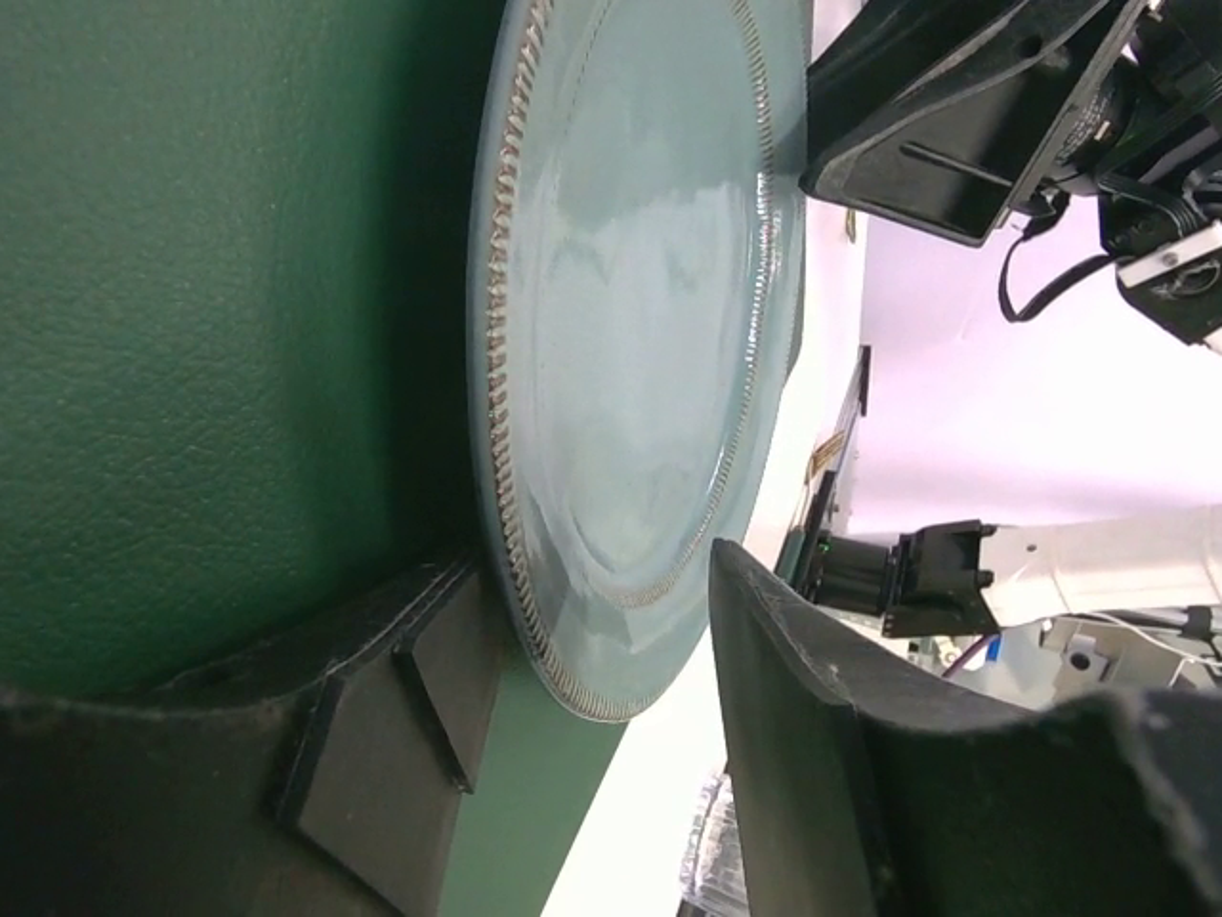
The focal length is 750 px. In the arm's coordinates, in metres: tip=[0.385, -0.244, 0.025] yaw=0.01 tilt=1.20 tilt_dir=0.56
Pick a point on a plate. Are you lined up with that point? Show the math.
Plate: at (634, 281)
Spot straight below the gripper: (544, 535)
Gap right in the image ≈ 0.059 m
Gap up in the image ≈ 0.043 m
Image right, in the arm's axes = (cos(yaw), sin(yaw)) = (cos(0.01), sin(0.01)) = (1.000, 0.010)
Image up, in the arm's axes = (-sin(yaw), cos(yaw)) = (-0.010, 1.000)
Move = gap right × image right + gap up × image up = 0.059 × (1.000, 0.010) + 0.043 × (-0.010, 1.000) = (0.059, 0.044) m
Goal = tip + move = (0.385, -0.244) + (0.059, 0.044) = (0.444, -0.200) m
Length of the move = √(0.059² + 0.044²) = 0.074 m
Lined up (within 0.02 m)? 0.074 ≥ 0.02, so no
